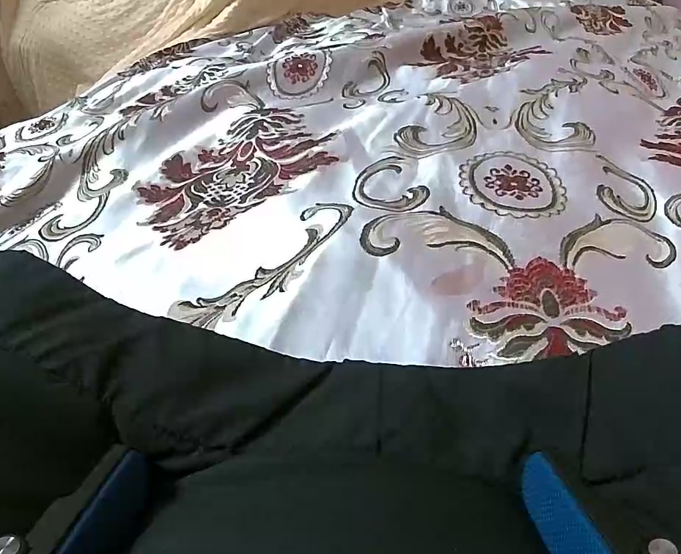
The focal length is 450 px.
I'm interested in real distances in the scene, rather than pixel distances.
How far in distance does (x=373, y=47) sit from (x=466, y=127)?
0.201 m

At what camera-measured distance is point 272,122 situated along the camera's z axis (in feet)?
1.225

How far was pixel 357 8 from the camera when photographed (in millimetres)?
1035

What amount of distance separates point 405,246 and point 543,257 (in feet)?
0.216

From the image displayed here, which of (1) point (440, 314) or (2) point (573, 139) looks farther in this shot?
(2) point (573, 139)

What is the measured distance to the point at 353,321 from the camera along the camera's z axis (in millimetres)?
182

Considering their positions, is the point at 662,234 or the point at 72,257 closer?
the point at 662,234

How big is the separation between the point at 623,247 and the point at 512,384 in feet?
0.371

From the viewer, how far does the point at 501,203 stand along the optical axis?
233 mm

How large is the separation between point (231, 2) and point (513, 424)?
96.8cm

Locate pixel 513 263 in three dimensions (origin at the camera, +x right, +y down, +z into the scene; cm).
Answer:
(7.8, -0.7, 19.4)

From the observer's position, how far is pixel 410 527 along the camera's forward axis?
0.096m

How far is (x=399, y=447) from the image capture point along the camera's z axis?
0.124 meters

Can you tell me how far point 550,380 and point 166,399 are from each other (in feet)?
0.409

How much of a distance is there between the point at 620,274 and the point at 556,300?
4.0cm

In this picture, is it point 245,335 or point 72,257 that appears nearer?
point 245,335

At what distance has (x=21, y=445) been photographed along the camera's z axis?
0.110m

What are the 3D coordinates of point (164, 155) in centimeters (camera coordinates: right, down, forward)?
(-15.3, -10.9, 36.8)

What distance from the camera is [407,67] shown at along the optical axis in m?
0.449

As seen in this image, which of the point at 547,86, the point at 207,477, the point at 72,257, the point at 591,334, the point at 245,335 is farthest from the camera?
the point at 547,86

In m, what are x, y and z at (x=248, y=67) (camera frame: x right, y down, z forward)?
(-0.093, -0.216, 0.424)

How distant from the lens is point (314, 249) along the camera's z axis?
224mm

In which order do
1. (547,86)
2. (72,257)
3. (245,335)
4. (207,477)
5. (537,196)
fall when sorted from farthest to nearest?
(547,86), (72,257), (537,196), (245,335), (207,477)
